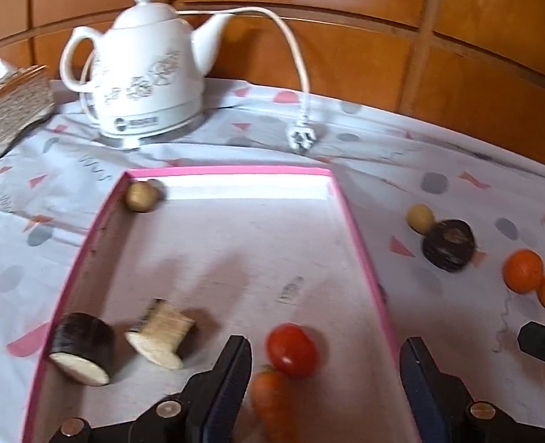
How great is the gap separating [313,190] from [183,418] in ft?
0.81

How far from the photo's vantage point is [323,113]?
1.503 feet

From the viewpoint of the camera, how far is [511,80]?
37.9 centimetres

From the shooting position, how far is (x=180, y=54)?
14.06 inches

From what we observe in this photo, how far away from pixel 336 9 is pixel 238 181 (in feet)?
0.99

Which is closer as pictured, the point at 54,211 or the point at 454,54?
the point at 54,211

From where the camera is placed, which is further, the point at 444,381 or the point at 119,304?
the point at 119,304

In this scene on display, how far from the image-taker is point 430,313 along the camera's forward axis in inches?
8.50

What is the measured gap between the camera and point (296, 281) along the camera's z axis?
0.23 meters

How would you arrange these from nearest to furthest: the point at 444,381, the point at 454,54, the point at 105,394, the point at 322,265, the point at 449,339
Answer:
the point at 444,381
the point at 105,394
the point at 449,339
the point at 322,265
the point at 454,54

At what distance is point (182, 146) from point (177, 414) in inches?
12.97

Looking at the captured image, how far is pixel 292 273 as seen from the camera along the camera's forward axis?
236mm

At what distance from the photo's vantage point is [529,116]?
39.7cm

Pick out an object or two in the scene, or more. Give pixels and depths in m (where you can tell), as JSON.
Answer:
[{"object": "red tomato", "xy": [292, 350], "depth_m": 0.161}, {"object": "pink-rimmed tray", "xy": [318, 254], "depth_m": 0.253}, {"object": "white kettle", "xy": [144, 90], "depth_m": 0.354}, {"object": "woven tissue box", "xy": [3, 112]}, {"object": "small brown fruit", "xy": [142, 196], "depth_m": 0.279}, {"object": "carrot", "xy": [278, 417], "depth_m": 0.141}]

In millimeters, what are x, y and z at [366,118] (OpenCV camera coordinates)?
(126, -146, 449)

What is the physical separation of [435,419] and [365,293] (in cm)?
13.3

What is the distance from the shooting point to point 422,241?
10.44 inches

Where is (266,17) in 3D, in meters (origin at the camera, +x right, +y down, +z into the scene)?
(-0.020, -0.298, 0.435)
